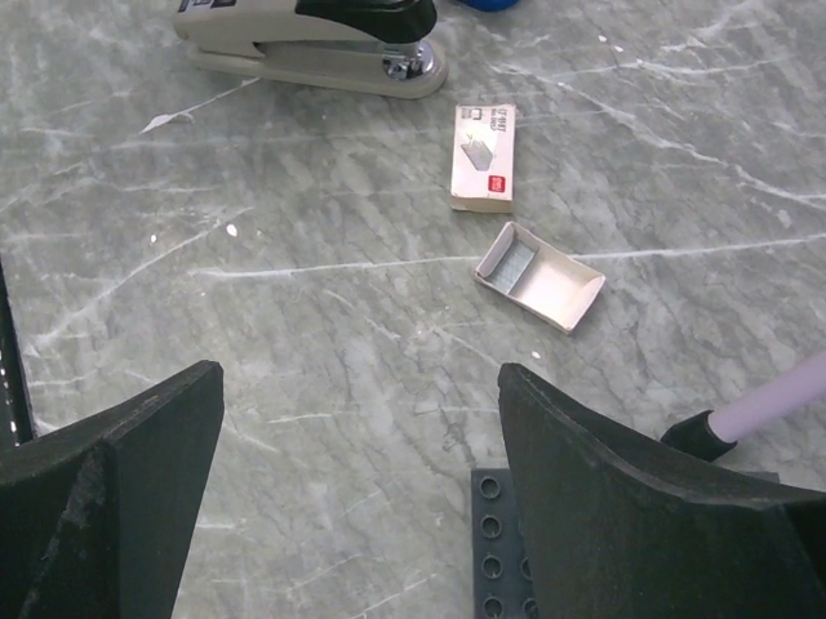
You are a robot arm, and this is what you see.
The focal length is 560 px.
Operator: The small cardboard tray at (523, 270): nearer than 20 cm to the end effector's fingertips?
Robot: yes
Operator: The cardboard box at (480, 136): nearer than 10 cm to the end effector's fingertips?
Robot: no
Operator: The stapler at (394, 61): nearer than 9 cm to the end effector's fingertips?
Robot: no
